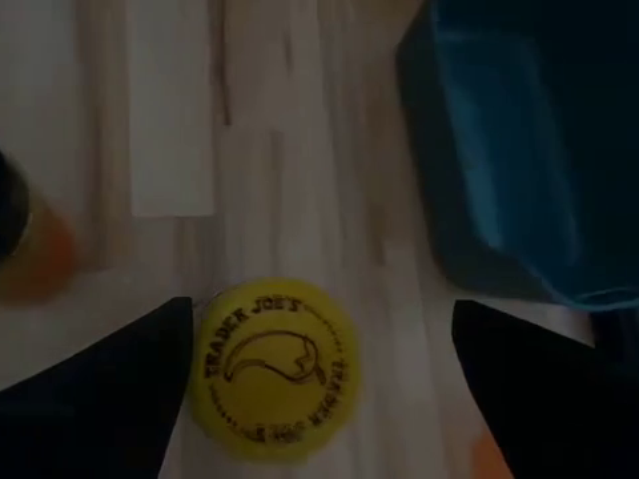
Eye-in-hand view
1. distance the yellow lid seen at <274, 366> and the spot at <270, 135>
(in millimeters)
Between the yellow lid seen at <274, 366> and the spot at <270, 135>, the distance is 163 millimeters.
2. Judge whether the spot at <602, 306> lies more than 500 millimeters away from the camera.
No.
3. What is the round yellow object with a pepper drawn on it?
It is the lid of a Trader Joe's container, seen from above.
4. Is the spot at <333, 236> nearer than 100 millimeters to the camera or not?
No.
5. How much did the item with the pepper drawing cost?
Can't tell from the photo.
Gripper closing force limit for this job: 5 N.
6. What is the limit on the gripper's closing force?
The closing force limit is 5 N.
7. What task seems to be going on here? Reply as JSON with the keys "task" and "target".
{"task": "positioning the gripper to pick up a container", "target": "container with a round yellow top"}
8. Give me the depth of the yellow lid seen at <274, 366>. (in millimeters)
The distance from the camera to the yellow lid seen at <274, 366> is 110 millimeters.
